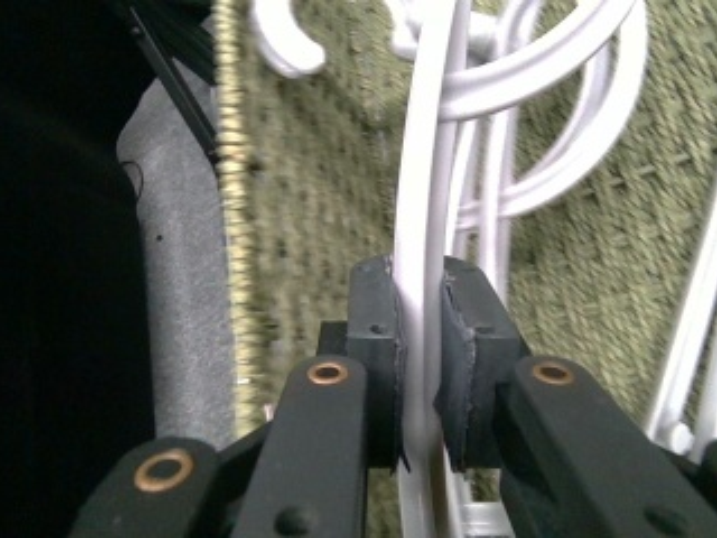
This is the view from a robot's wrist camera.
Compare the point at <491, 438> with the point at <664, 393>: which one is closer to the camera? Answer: That would be the point at <491, 438>.
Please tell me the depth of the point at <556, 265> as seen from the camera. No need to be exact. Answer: The depth is 0.20 m.
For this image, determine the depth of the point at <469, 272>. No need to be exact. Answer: The camera is 0.10 m from the point at <469, 272>.
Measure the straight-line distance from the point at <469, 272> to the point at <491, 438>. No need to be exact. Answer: Close to 0.03 m.
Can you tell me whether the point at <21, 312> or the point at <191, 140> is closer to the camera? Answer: The point at <21, 312>, by the look of it.
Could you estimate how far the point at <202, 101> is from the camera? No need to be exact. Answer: 1.30 m.
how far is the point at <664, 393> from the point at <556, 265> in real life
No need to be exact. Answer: It's about 0.06 m.
